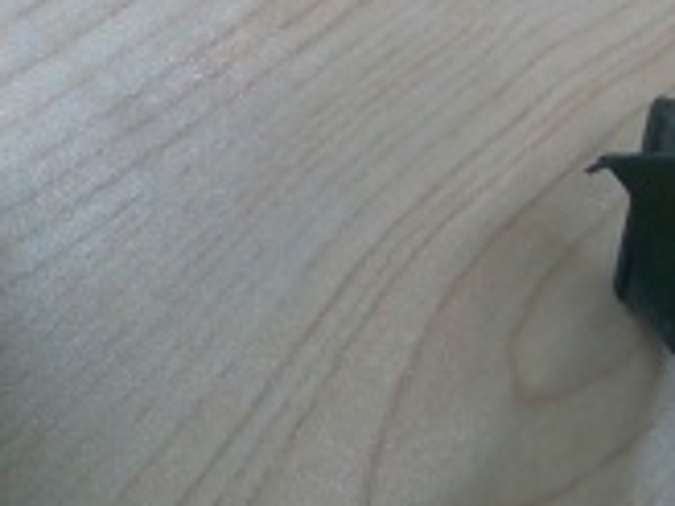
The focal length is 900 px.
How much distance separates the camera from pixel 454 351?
0.105m

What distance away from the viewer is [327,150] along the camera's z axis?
110 millimetres

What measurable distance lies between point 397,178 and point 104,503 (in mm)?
50

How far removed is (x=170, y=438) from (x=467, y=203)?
1.75 inches

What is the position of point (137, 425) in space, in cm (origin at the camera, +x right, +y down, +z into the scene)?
(-2.2, 1.9, 9.7)

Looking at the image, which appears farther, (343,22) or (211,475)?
(343,22)

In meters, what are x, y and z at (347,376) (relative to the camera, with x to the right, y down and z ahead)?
(0.001, 0.014, 0.102)

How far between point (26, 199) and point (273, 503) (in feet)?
0.147

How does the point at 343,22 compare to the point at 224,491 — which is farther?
the point at 343,22

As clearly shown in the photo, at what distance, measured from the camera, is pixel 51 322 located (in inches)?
3.90

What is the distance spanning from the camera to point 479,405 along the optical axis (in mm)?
103

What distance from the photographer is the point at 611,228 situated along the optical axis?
112 mm

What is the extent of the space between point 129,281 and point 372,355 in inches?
1.13

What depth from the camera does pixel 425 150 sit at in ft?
0.368

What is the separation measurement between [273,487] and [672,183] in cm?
5.1

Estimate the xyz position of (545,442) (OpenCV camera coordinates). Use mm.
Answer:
(22, 20, 103)

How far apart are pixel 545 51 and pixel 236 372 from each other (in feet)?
0.191

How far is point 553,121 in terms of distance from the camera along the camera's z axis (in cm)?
11.6

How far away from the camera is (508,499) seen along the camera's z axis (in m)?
0.100

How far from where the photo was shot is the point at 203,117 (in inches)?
4.31
